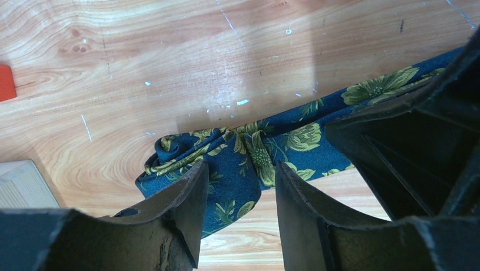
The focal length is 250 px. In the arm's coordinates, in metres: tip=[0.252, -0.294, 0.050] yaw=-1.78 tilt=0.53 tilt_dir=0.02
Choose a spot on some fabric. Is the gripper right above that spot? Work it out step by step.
Fabric: at (242, 151)
Where the gripper would land: (242, 165)
Offset right in the image: about -0.001 m
Offset up in the image: about 0.008 m
Image right, in the arm's axes = (cos(yaw), sin(yaw)) = (cos(-1.78), sin(-1.78)) = (-0.208, -0.978)
Image up, in the arm's axes = (-sin(yaw), cos(yaw)) = (0.978, -0.208)
Move = offset right * image right + offset up * image up = -0.001 * (-0.208, -0.978) + 0.008 * (0.978, -0.208) = (0.008, -0.001) m
Goal = tip + move = (0.252, -0.294) + (0.008, -0.001) = (0.260, -0.295) m
Length of the move = sqrt(0.008^2 + (-0.001)^2) = 0.008 m
Lined up (within 0.02 m)? 0.008 < 0.02, so yes
